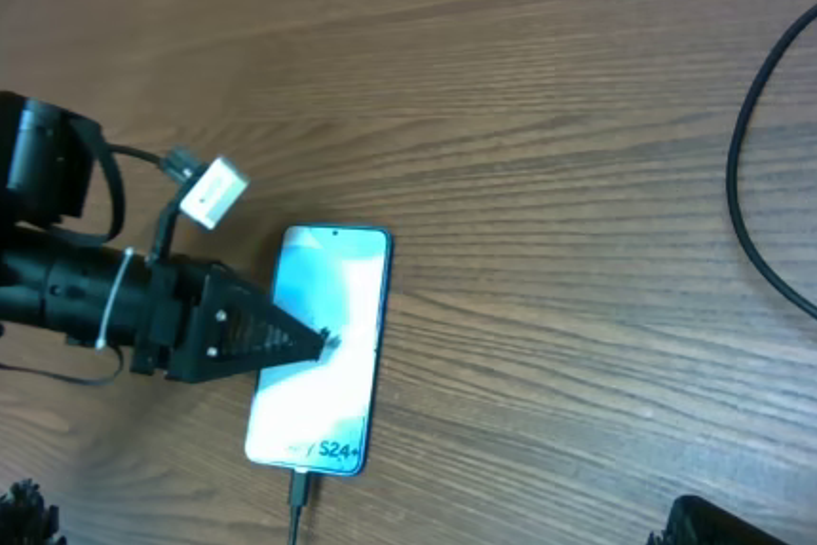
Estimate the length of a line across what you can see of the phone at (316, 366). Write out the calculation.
Physical size ≈ 16.4 cm
Opposite edges: (303, 470), (335, 224)
Size in the image = √((335 − 303)² + (470 − 224)²) = 248 px
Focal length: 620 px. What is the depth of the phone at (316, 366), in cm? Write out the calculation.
Distance = focal length × physical size ÷ size in the image = 620 × 16.4 ÷ 248 = 41.0 cm
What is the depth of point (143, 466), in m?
0.476
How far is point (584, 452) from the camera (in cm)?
31.4
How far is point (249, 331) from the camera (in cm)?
36.6
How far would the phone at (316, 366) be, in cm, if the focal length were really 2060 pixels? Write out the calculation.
Distance = focal length × physical size ÷ size in the image = 2060 × 16.4 ÷ 248 = 136.2 cm
